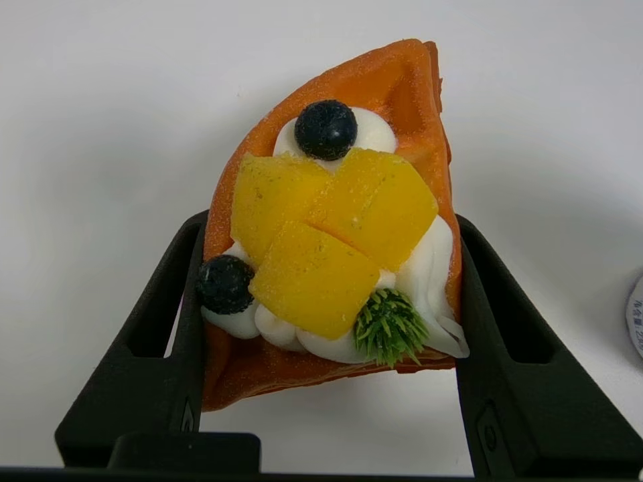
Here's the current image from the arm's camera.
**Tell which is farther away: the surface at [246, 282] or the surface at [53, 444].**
the surface at [53, 444]

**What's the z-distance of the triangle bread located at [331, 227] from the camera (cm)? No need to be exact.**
9 cm

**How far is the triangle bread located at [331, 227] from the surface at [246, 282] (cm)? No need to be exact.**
2 cm

